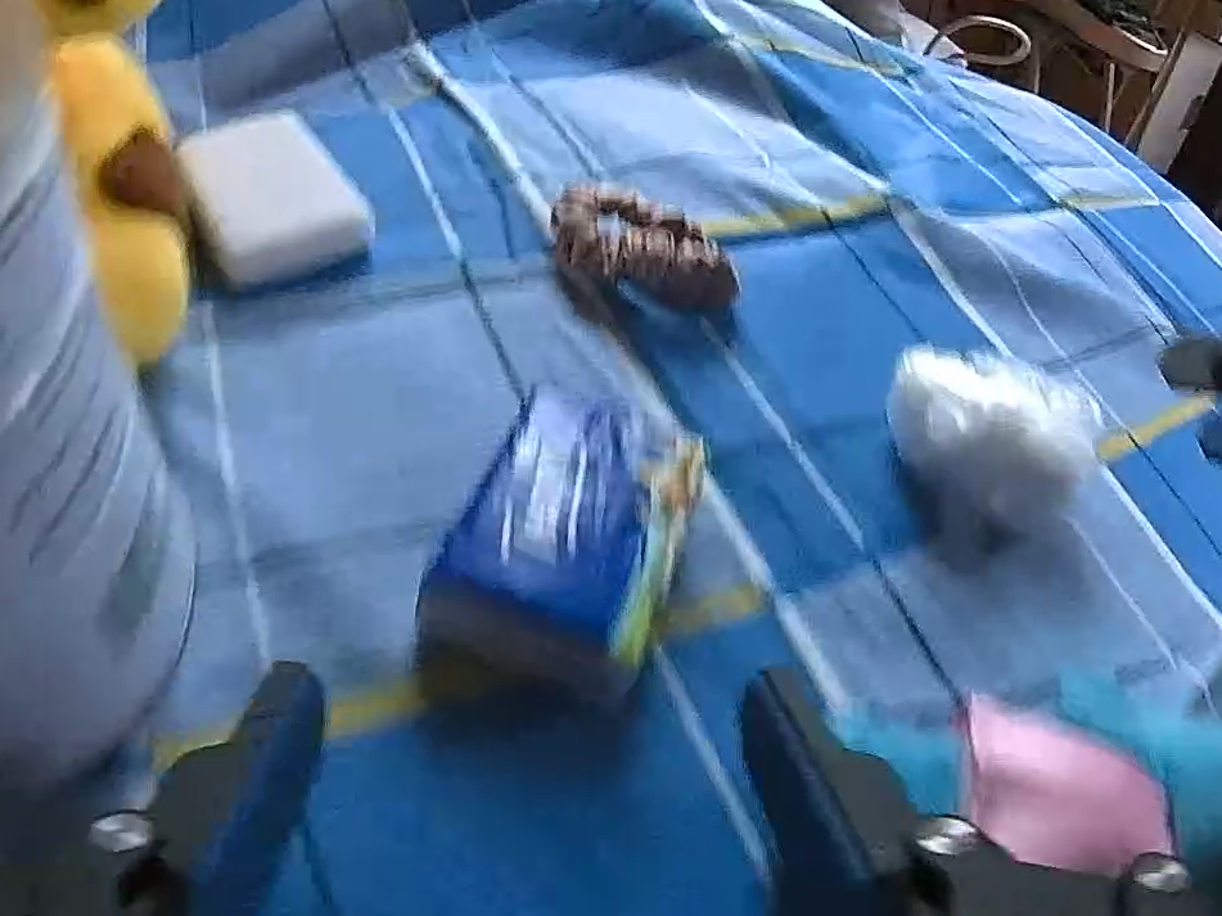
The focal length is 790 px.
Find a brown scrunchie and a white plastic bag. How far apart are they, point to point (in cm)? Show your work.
Brown scrunchie: at (654, 249), depth ≈ 26.6 cm
White plastic bag: at (997, 434), depth ≈ 21.7 cm
Difference across the image ≈ 12.2 cm
Depth difference = 26.6 - 21.7 = 4.9 cm
Straight-line distance = sqrt(difference across the image^2 + depth difference^2) = sqrt(12.2^2 + 4.9^2) = 13.1 cm
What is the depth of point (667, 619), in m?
0.20
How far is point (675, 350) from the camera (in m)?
0.27
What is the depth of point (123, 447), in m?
0.15
